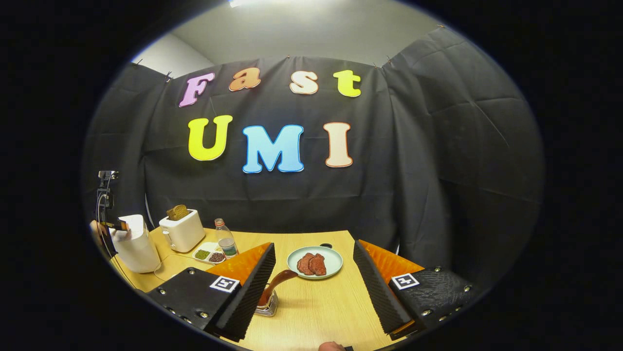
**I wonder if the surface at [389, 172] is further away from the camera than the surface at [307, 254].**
Yes

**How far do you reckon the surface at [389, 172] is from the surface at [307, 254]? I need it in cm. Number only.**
73.8

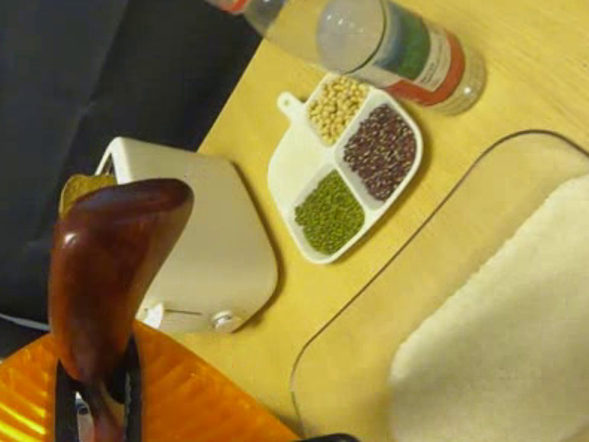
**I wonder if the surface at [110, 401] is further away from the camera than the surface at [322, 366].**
No

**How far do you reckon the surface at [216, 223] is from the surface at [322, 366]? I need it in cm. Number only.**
19.2

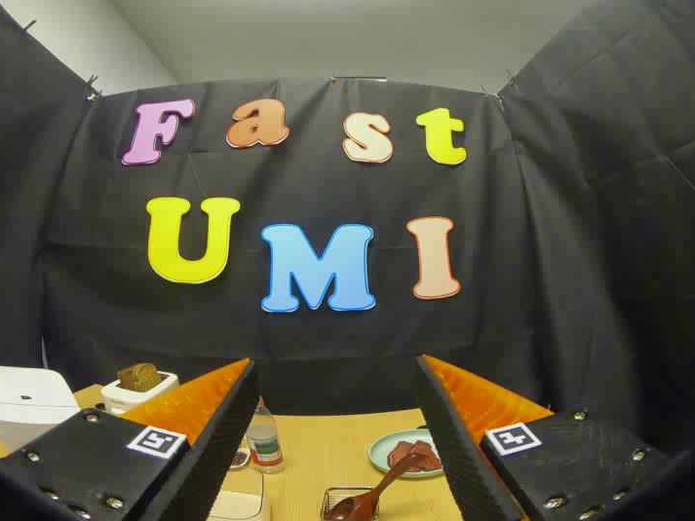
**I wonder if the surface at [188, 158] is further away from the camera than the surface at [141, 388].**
Yes

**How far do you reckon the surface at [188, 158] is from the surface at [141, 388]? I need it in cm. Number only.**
89.1

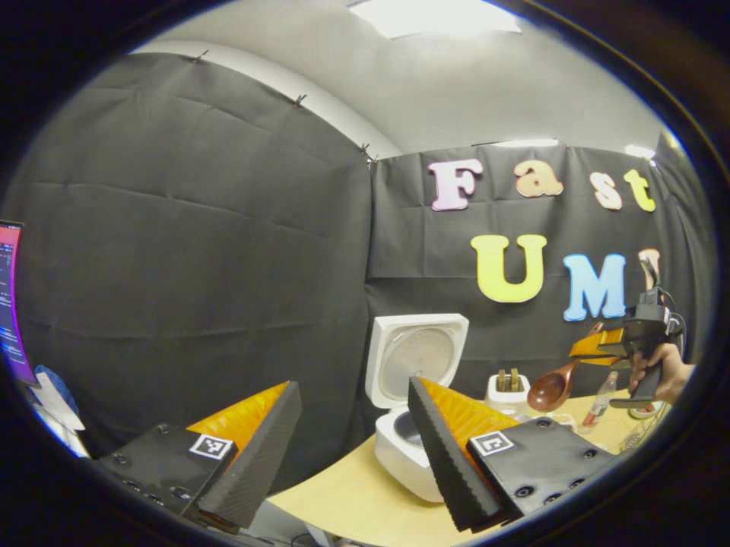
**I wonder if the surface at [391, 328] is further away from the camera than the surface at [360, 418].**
No

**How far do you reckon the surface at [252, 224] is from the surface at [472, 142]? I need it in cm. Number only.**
315.0

